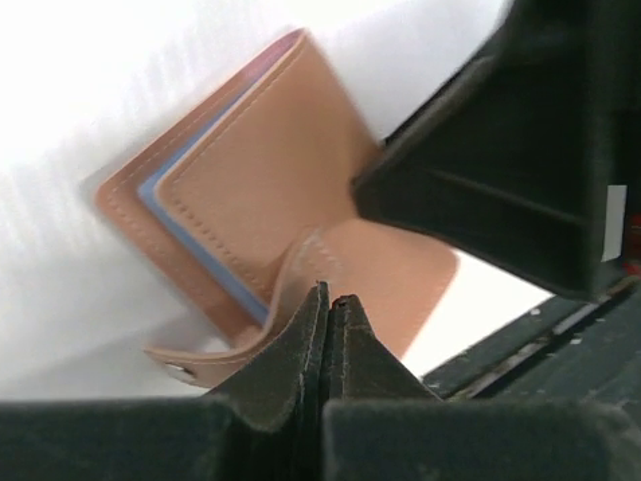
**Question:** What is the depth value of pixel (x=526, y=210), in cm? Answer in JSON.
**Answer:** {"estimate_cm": 12.9}

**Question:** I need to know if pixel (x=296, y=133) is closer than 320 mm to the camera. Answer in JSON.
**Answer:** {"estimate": true}

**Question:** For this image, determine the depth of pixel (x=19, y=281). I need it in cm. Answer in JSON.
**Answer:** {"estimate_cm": 14.0}

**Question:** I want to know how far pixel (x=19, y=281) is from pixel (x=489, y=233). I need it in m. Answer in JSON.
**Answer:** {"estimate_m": 0.124}

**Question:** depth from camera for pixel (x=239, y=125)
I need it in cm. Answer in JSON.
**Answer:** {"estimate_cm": 14.9}

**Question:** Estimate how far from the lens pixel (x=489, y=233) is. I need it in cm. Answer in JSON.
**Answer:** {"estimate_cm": 14.2}

